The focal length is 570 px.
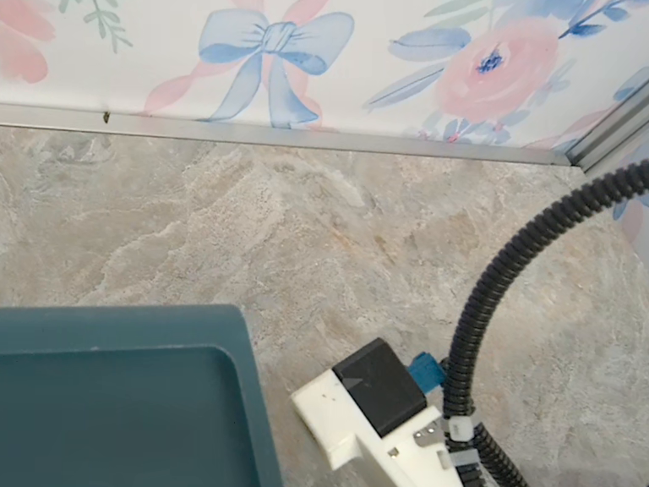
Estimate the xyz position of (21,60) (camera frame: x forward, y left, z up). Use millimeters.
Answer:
(400, 233, 133)

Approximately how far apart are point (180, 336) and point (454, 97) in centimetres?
57.4

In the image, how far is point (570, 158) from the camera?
2.734ft

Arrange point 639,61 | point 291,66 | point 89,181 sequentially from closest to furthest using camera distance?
1. point 89,181
2. point 291,66
3. point 639,61

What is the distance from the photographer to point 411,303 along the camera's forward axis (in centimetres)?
51.2

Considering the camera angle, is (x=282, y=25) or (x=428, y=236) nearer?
(x=282, y=25)

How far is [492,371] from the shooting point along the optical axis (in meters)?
0.516

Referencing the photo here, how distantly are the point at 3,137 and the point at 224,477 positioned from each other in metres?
0.362

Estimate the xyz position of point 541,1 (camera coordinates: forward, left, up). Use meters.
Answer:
(0.597, -0.186, 0.207)

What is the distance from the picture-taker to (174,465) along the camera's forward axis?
0.117 metres

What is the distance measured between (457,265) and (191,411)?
0.469 meters

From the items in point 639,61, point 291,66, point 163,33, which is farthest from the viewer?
point 639,61

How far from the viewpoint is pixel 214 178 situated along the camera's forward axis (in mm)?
471

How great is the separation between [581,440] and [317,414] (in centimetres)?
38.7

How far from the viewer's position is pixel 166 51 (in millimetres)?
454

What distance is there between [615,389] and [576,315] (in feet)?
0.228

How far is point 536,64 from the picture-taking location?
0.668 metres

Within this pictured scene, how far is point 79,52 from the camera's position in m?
0.419

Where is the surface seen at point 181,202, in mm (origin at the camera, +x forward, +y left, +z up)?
(440, 116, 30)

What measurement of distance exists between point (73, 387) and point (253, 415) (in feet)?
0.140

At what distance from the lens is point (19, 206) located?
360mm

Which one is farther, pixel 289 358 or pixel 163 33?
pixel 163 33
